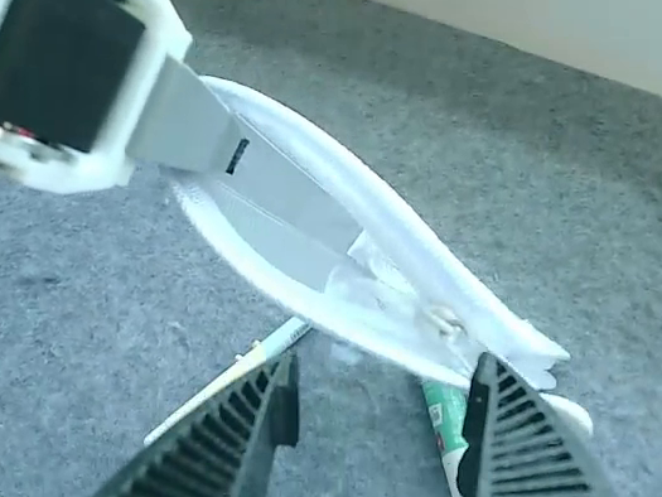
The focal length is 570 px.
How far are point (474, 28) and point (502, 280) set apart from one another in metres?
0.300

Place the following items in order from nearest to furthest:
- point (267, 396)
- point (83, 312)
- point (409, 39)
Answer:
point (267, 396) → point (83, 312) → point (409, 39)

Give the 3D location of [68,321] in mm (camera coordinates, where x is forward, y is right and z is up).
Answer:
(361, -165, -46)

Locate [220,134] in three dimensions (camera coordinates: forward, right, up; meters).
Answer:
(0.157, -0.030, 0.031)

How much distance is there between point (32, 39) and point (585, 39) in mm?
467

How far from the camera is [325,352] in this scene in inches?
12.76

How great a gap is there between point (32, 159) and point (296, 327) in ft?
0.730

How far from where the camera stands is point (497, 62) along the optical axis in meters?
0.501

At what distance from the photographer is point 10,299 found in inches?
14.90

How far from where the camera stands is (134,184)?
0.444m

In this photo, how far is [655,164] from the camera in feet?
1.304

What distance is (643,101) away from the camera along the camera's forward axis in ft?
1.462

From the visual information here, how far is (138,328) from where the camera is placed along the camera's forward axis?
1.152 feet

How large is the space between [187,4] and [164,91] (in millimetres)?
573

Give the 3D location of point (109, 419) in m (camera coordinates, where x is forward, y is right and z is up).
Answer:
(0.312, -0.121, -0.093)

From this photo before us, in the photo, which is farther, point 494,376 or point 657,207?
point 657,207

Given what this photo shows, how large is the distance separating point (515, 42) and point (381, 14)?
14.1 centimetres

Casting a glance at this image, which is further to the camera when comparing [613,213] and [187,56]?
[187,56]

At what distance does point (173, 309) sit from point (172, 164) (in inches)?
8.84

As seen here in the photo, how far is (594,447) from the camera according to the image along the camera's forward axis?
0.273 metres

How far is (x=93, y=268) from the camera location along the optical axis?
1.277ft

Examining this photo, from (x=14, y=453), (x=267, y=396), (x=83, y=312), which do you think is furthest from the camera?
(x=83, y=312)

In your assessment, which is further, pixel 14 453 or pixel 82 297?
pixel 82 297
